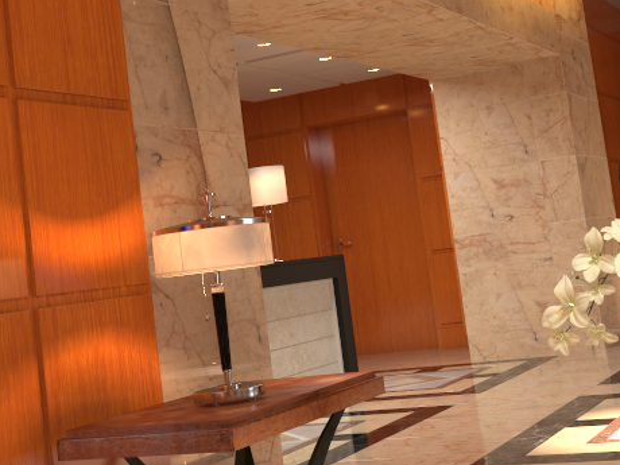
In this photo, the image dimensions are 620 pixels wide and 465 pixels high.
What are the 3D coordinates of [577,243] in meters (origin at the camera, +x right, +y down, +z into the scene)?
(2.48, 0.10, 11.11)

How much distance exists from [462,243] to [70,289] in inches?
287

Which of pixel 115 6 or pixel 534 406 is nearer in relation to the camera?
pixel 115 6

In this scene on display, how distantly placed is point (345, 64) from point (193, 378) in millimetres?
6257

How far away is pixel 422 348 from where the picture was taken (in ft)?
44.7

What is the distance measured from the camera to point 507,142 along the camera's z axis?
11.4m

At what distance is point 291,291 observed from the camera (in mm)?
9893

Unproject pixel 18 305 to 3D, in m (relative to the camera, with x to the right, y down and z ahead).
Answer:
(-1.08, 0.27, 4.46)

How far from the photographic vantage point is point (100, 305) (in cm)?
487

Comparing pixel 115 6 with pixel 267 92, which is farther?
pixel 267 92

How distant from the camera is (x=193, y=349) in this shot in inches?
218

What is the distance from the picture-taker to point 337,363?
413 inches

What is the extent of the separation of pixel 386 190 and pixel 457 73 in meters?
2.62

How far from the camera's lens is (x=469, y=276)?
1159cm

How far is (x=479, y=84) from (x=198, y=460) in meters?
6.83

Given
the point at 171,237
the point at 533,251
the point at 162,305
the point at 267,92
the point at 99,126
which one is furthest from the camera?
the point at 267,92

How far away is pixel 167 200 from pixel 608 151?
9410 millimetres

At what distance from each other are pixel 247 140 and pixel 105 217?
9.25m

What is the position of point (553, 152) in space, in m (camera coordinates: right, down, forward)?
(2.28, -0.75, 11.17)

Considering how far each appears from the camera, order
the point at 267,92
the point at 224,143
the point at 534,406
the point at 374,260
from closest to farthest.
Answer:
the point at 224,143
the point at 534,406
the point at 267,92
the point at 374,260

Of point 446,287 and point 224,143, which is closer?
point 224,143

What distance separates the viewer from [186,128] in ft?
18.7

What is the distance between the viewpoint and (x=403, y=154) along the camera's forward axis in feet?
44.8
